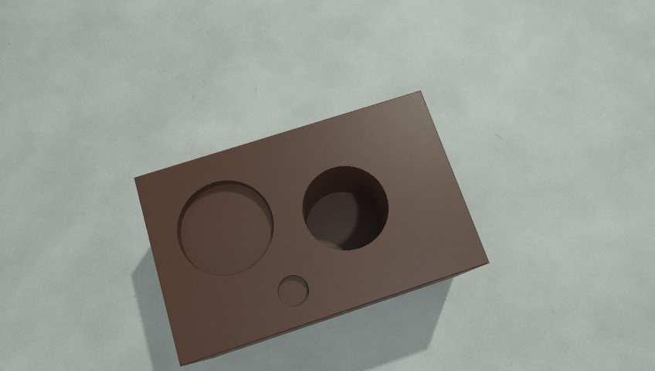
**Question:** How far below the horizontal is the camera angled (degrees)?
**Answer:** 75°

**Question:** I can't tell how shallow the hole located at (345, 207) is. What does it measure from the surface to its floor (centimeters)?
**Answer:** 5 cm

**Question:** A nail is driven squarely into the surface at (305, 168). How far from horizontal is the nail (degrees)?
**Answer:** 90°

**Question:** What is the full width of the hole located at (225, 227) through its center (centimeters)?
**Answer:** 4 cm

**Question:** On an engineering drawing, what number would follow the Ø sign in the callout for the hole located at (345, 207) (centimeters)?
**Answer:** 4 cm

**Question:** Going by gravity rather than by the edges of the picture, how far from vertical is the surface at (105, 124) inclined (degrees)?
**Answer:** 90°

